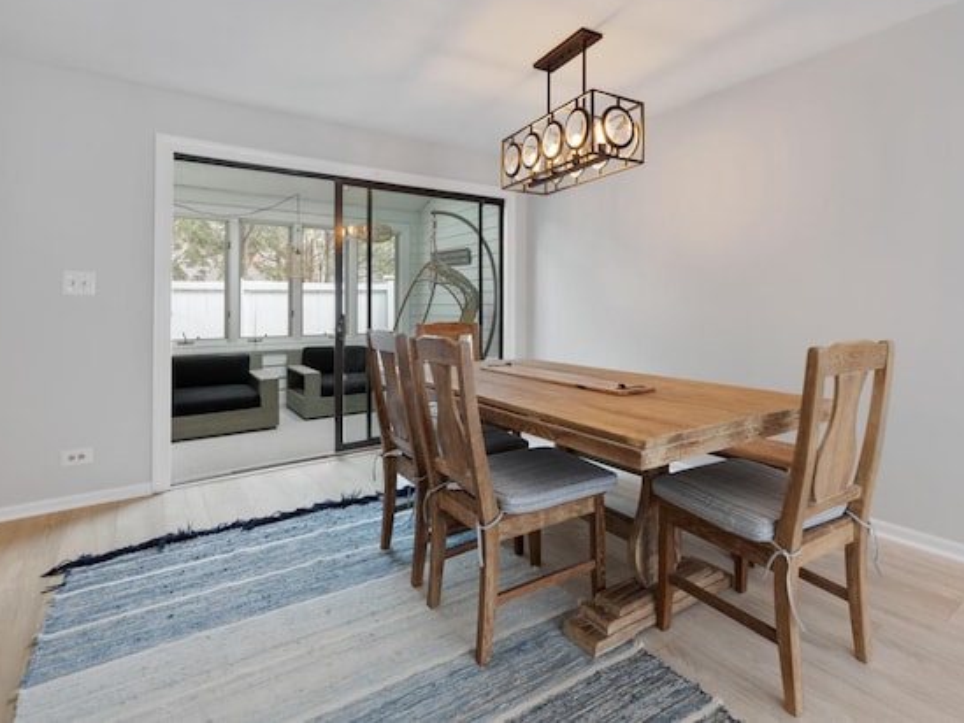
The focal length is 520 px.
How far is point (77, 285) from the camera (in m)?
2.904
